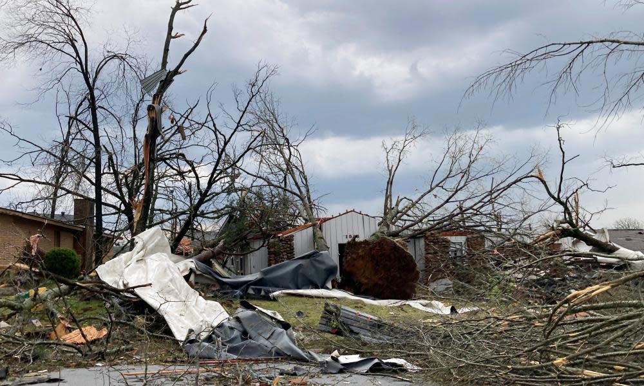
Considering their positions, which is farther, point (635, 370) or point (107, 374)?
point (107, 374)

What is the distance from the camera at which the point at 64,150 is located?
14.6m

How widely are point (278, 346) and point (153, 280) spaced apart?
293cm

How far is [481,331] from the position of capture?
4.82 metres

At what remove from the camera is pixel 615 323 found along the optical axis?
140 inches

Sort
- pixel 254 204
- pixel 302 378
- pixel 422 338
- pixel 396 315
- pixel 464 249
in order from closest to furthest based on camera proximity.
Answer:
1. pixel 302 378
2. pixel 422 338
3. pixel 396 315
4. pixel 464 249
5. pixel 254 204

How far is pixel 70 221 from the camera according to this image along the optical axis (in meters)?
15.5

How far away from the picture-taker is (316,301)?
10.9 metres

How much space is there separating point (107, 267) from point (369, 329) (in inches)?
171

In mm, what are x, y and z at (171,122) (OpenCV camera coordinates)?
(-3823, -1793, 14383)

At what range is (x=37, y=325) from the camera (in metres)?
7.40

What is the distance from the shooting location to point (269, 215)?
1477 cm

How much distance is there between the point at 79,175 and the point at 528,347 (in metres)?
12.8

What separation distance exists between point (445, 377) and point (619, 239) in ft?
43.6

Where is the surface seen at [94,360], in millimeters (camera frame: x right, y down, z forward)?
(-2441, 1804, 6082)

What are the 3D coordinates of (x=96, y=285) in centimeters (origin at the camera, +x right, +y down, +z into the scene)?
(-286, 118, 716)

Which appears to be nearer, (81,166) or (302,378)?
(302,378)

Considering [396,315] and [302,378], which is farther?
[396,315]

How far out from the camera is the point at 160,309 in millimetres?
7672

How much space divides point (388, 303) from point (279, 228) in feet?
20.8

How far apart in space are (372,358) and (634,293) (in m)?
2.67

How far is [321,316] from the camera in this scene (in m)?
9.01

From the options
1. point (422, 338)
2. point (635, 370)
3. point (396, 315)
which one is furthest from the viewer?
point (396, 315)
